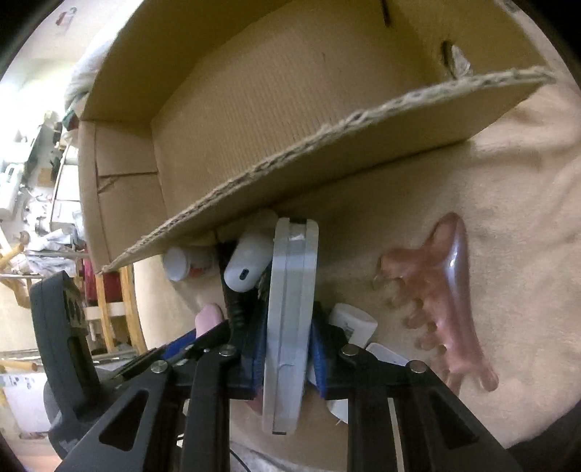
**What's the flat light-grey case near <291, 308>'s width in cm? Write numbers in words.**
Two centimetres

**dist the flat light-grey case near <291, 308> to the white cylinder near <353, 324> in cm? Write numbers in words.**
Four centimetres

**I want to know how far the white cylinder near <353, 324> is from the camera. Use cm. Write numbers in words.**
Eleven centimetres

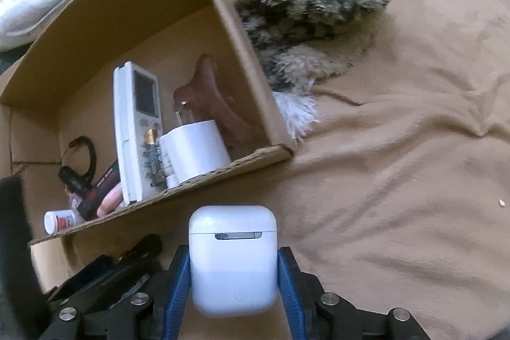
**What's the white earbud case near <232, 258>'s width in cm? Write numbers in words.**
Four centimetres

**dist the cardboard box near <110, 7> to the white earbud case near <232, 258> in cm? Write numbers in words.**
Twenty-three centimetres

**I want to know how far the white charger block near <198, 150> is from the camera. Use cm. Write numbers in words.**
Sixteen centimetres

